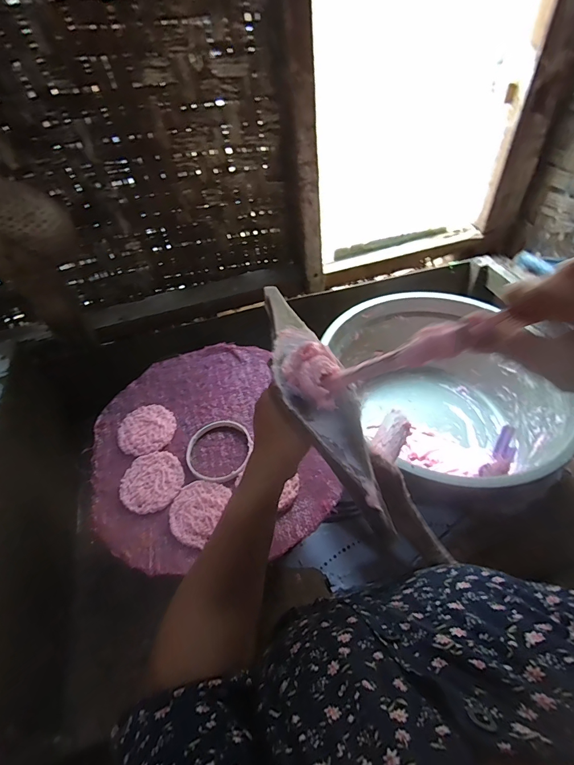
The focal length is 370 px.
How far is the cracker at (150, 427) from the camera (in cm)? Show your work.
Endpoints: (117, 431), (176, 431)
Physical span ≈ 8.4 cm
Apparent span = 176 - 117 = 59 px
Depth = focal length · physical span / apparent span = 370 · 8.4 / 59 = 52.7 cm
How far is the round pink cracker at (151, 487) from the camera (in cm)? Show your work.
Endpoints: (120, 482), (184, 482)
Physical span ≈ 8.2 cm
Apparent span = 184 - 120 = 64 px
Depth = focal length · physical span / apparent span = 370 · 8.2 / 64 = 47.4 cm
